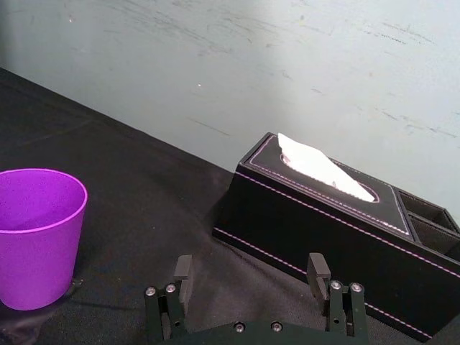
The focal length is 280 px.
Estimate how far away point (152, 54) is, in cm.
68.9
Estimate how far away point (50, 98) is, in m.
0.47
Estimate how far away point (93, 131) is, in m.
0.42
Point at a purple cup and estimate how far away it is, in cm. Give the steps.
Location: (42, 200)
Opposite edges: (43, 169), (43, 306)
Size in pixels = 306 - 169 = 137 px
True size: about 9.5 cm
Depth = focal length * true size / size in pixels = 280 * 9.5 / 137 = 19.4 cm
